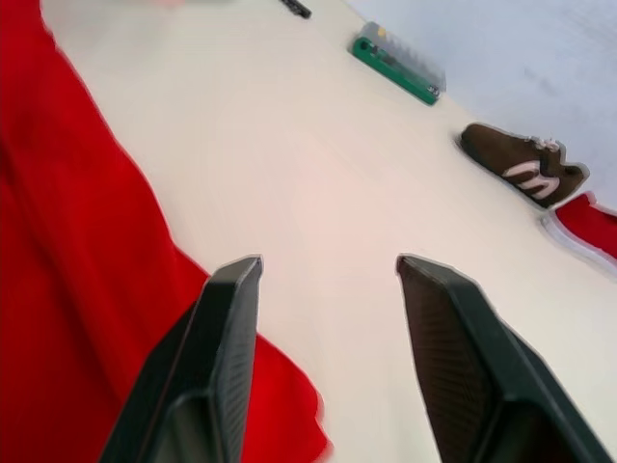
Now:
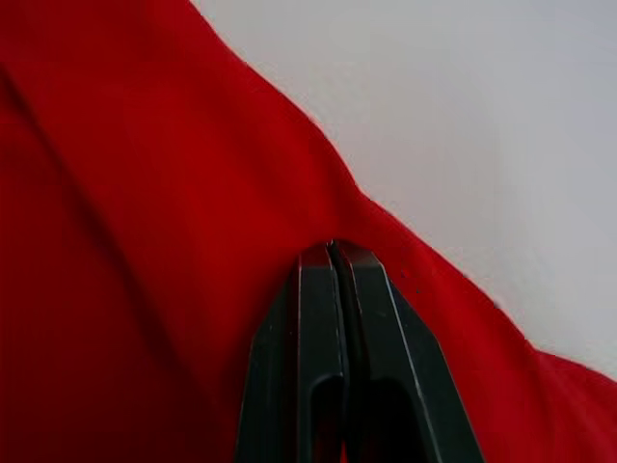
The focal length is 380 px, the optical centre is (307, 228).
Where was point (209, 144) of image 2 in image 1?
[120, 200]
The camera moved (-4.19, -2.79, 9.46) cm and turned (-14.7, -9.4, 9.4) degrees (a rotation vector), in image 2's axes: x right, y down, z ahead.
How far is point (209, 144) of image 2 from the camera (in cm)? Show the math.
Match in image 1: (120, 200)
Lens distortion: small
Corrected for the turn = (120, 200) rotated by (14.7, 9.4, -9.4) degrees = (176, 129)
Parallax in x = 176 - 209 = -33 px
Pixels from centre = 176 - 307 = -131 px
Depth = (focal length * move right - pixels from centre * move ahead) / parallax = (380 * (-4.19) - (-131) * 9.46) / (-33) = (-1592.2 - (-1239.26)) / (-33) = -352.94 / (-33) = 10.7 cm
